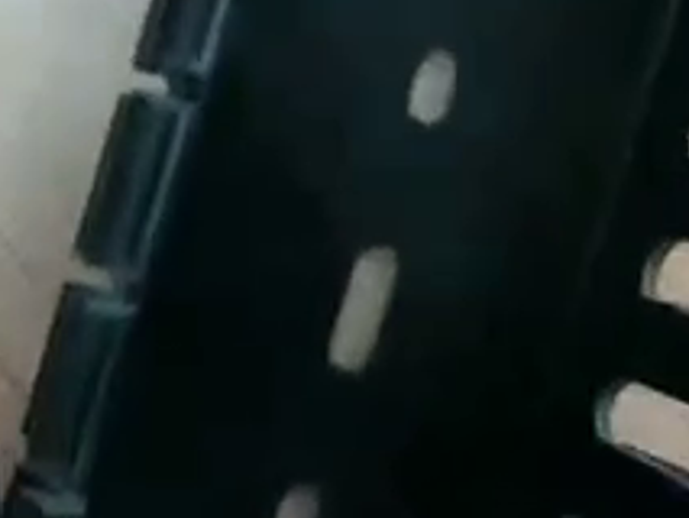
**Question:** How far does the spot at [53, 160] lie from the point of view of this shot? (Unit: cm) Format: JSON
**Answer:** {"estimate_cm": 11.1}

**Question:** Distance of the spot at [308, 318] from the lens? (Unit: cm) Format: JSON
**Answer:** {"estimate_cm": 11.0}

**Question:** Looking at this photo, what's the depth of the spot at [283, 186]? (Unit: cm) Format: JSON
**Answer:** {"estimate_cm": 10.8}

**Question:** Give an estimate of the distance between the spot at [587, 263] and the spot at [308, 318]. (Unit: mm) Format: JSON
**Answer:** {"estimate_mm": 29}

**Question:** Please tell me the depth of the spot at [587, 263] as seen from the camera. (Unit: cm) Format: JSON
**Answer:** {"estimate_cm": 11.3}

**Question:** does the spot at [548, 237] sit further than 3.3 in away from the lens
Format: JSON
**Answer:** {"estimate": true}

